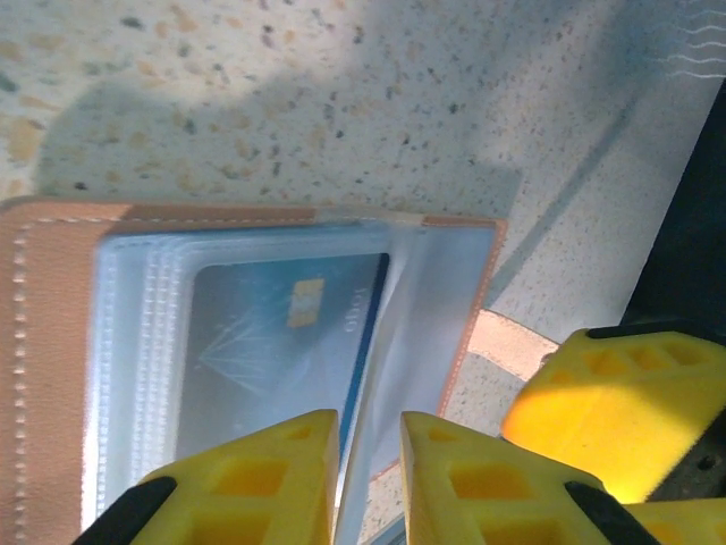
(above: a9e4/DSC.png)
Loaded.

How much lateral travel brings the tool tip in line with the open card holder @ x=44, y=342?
5.3 centimeters to the left
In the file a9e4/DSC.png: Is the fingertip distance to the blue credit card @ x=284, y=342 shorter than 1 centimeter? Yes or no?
no
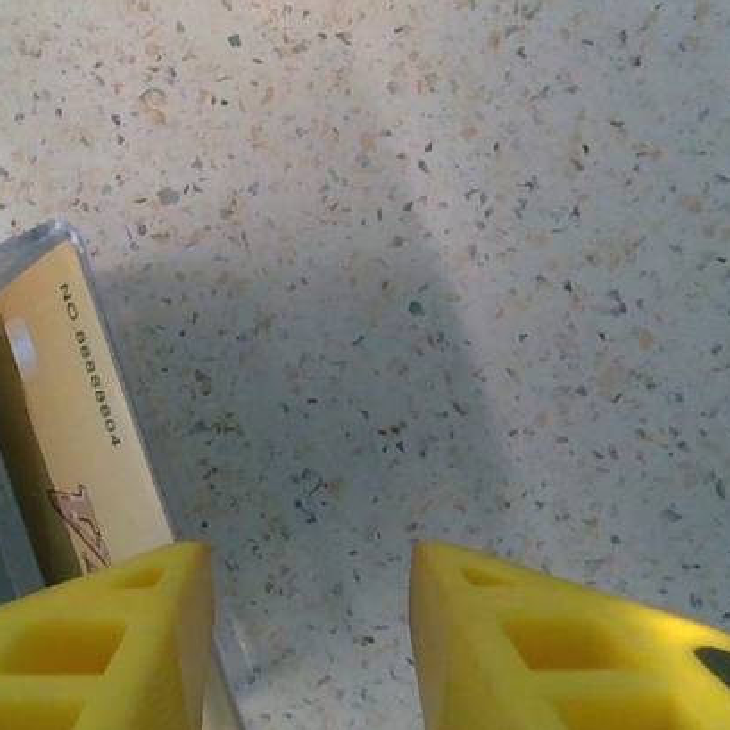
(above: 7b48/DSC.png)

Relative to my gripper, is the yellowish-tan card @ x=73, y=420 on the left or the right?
left
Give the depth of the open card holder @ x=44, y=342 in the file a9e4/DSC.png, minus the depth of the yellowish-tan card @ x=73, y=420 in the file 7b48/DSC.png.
-3.7 centimeters
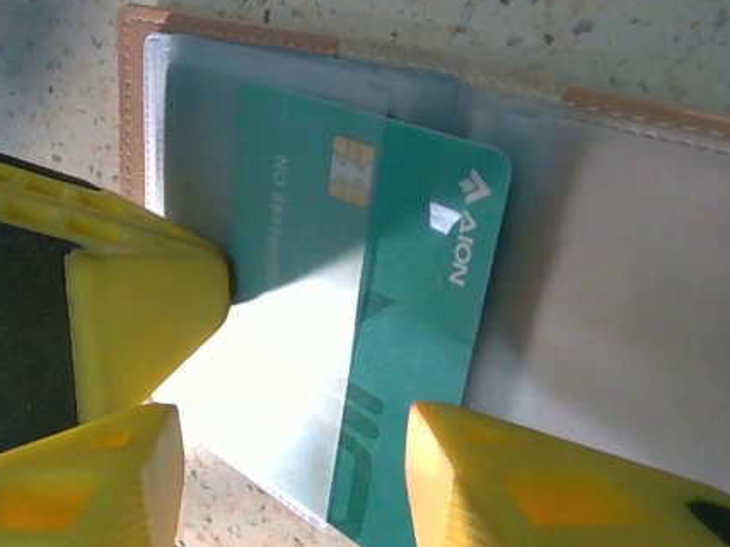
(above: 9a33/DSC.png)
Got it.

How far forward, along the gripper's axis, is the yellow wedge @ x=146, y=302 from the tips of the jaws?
2.6 centimeters
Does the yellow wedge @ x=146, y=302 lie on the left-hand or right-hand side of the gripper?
left
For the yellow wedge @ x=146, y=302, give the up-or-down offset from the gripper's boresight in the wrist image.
0.4 centimeters up
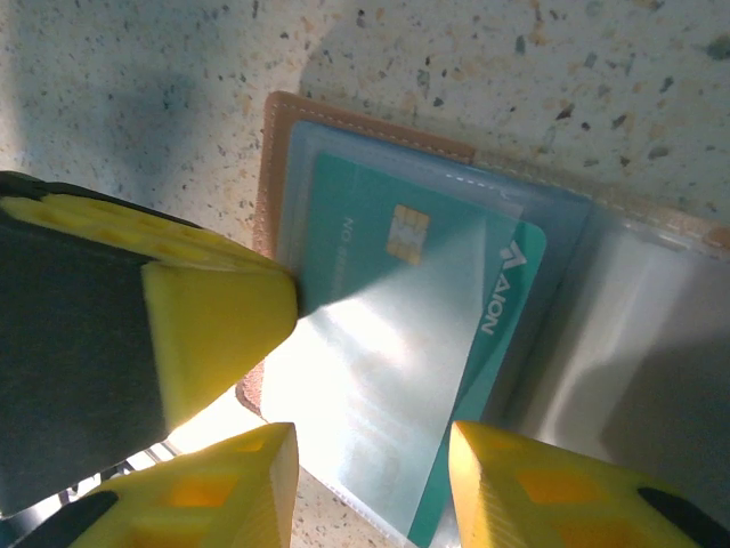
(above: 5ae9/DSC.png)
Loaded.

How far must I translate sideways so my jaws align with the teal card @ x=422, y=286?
1.0 centimeters to the right
